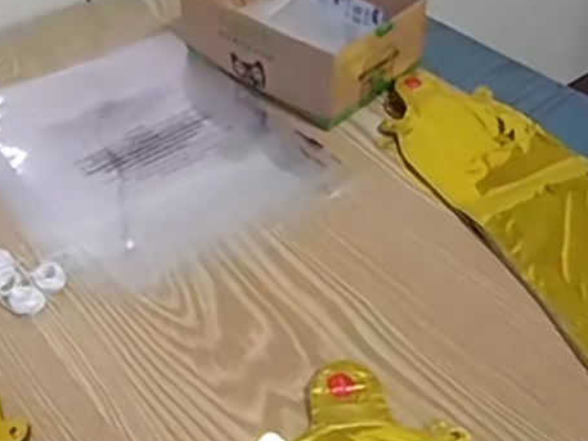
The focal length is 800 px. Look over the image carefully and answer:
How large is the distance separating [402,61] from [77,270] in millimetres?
333

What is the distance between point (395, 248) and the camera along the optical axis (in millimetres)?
552

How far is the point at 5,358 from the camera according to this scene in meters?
0.48

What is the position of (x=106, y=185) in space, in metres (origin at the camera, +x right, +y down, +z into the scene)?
(-0.142, -0.026, 0.601)

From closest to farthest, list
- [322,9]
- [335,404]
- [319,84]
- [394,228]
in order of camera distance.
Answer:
[335,404] < [394,228] < [319,84] < [322,9]

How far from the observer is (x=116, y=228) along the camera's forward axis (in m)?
0.56

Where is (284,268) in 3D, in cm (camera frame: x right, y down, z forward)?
(-0.6, 3.2, 53.9)

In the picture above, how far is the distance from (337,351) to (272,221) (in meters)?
0.12

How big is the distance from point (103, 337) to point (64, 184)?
151 mm

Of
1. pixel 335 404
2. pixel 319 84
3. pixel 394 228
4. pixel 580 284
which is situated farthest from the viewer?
pixel 319 84

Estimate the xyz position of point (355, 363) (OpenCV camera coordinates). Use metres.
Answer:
(0.037, 0.085, 0.477)

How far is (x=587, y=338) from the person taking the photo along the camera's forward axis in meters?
0.49

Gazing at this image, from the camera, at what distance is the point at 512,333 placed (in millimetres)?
496

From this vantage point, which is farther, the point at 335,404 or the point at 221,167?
the point at 221,167

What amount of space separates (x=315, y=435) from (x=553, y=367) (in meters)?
0.15

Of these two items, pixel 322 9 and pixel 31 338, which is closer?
pixel 31 338

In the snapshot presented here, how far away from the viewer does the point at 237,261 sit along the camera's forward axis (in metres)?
0.54

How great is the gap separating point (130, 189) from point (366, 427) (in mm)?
261

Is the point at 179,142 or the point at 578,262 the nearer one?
the point at 578,262

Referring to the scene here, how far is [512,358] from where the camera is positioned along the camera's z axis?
19.05 inches

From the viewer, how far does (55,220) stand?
1.871ft

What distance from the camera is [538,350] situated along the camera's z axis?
48.8cm

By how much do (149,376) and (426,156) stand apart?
277mm
